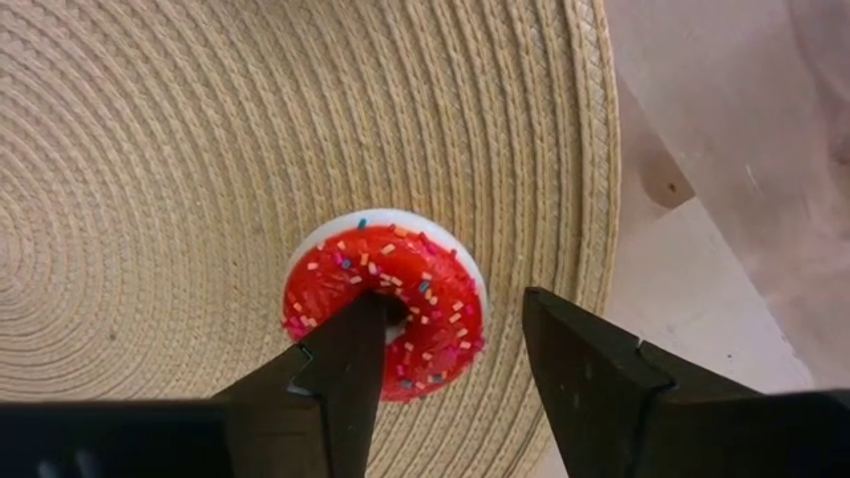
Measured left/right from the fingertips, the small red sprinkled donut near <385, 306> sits 1.9 cm left.
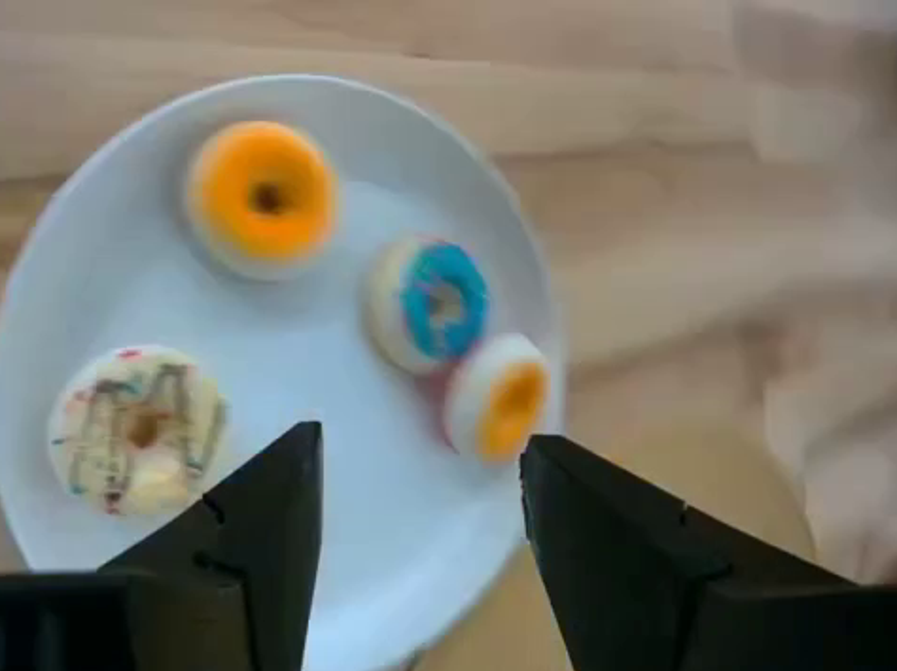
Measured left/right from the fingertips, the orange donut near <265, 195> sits 4.3 cm left.
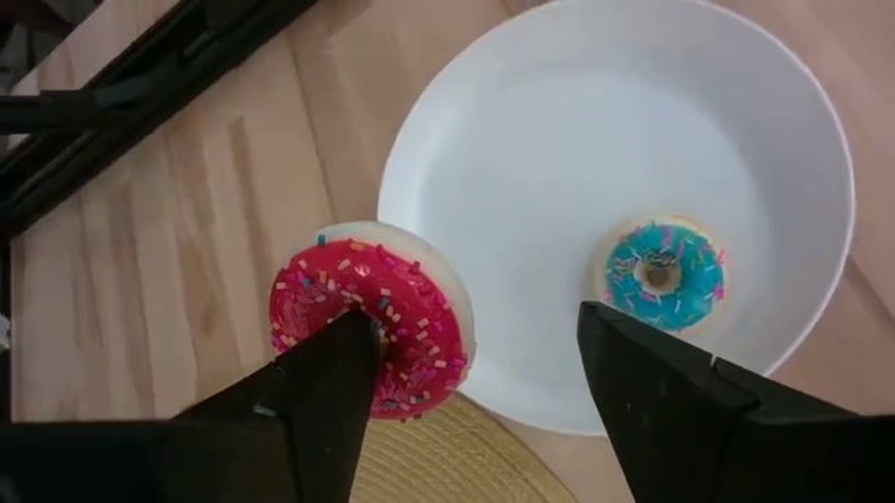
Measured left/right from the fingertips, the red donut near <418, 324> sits 1.6 cm left.
